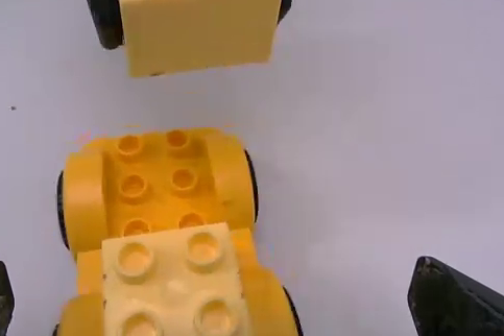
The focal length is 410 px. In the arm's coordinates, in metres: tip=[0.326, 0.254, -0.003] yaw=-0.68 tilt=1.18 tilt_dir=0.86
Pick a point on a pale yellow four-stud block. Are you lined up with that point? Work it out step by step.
Pale yellow four-stud block: at (202, 28)
Where the gripper would land, going straight down: (211, 282)
Gap right in the picture ~ -0.003 m
Gap up in the picture ~ 0.031 m
Picture right, in the arm's axes = (cos(yaw), sin(yaw)) = (cos(-0.68), sin(-0.68)) = (0.778, -0.629)
Picture up, in the arm's axes = (-sin(yaw), cos(yaw)) = (0.629, 0.778)
Move = gap right * picture right + gap up * picture up = -0.003 * (0.778, -0.629) + 0.031 * (0.629, 0.778) = (0.017, 0.026) m
New position = tip + move = (0.326, 0.254) + (0.017, 0.026) = (0.343, 0.280) m
Length of the move = sqrt(0.017**2 + 0.026**2) = 0.031 m
Lined up (within 0.02 m)? 0.031 >= 0.02, so no
